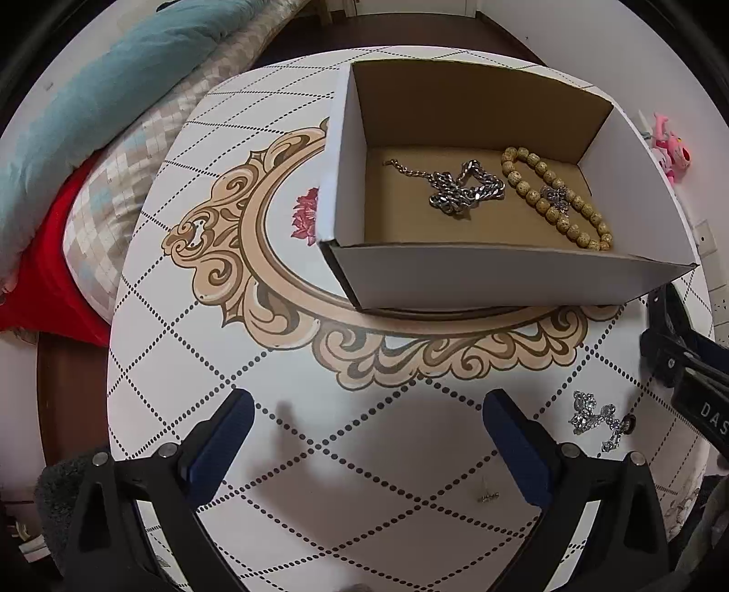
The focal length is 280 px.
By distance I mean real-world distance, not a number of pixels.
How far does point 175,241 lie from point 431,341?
7.52 inches

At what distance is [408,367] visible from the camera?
13.3 centimetres

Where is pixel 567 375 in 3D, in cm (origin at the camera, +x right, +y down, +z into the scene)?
(11.0, 3.6, 12.1)

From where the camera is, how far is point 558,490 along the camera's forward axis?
0.05m

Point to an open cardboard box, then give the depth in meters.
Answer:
[501, 278], 0.093 meters

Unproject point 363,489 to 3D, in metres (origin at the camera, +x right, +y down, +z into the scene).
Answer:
(-0.001, 0.090, 0.119)

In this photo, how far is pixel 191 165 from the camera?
7.54 inches

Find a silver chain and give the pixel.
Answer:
(460,187)

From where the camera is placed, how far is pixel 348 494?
0.12 metres

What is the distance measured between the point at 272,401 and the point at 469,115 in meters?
0.20

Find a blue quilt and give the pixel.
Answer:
(91, 91)

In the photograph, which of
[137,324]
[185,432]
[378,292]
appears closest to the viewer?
[378,292]

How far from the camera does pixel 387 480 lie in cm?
11.9

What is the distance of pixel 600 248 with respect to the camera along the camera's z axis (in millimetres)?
131

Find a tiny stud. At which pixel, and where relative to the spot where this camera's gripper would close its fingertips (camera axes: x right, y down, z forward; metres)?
[488,497], offset (0.063, 0.062, -0.020)

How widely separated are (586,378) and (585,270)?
7.9cm

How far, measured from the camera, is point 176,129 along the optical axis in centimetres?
24.1

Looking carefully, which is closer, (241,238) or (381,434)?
(381,434)

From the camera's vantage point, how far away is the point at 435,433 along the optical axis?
0.12 metres

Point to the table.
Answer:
(255, 364)

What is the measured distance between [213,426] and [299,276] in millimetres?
93

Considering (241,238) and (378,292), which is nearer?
(378,292)

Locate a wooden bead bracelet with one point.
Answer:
(556, 205)
